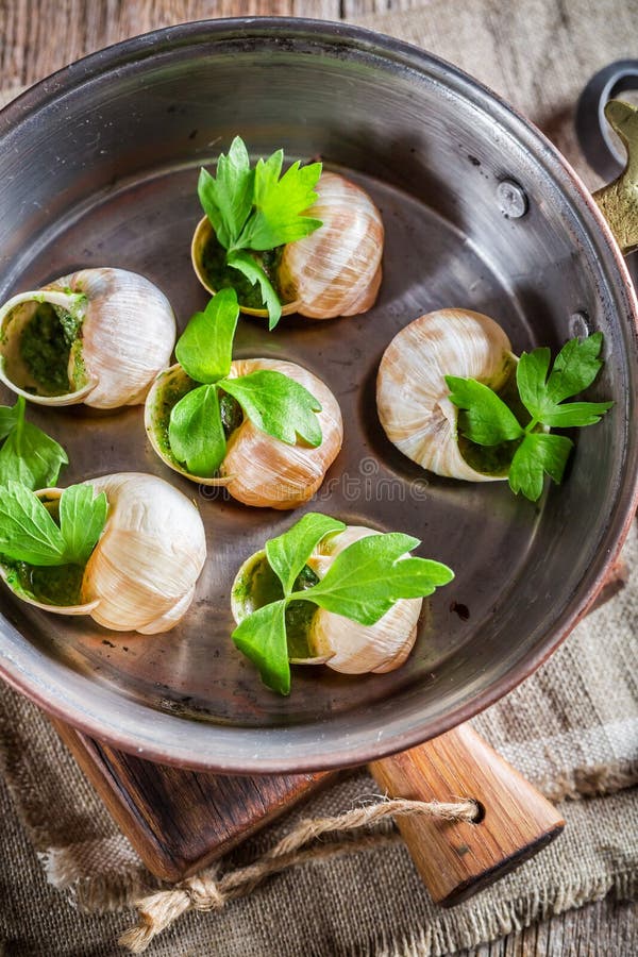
At what distance from the camera does the parsley sprig at pixel (335, 591) appear?
Answer: Estimated at 268 millimetres.
Please tell me the depth of the spot at (421, 803) as seen from the camera.
Answer: About 273 millimetres.
For this image, determine the depth of the snail shell at pixel (259, 450).
Answer: It's roughly 281 millimetres from the lens.
Range to the wooden board handle at pixel (464, 841)?
Answer: Roughly 277 millimetres from the viewpoint.
how far the wooden board handle at pixel (464, 841) from the snail shell at pixel (259, 450)
Answer: Around 90 millimetres.
Can you tell if the wooden cutting board at pixel (245, 805) is more than 100 millimetres away from the camera? Reply YES or NO.
Answer: YES
distance from camera to the spot at (340, 311)?
Answer: That's 300 millimetres.
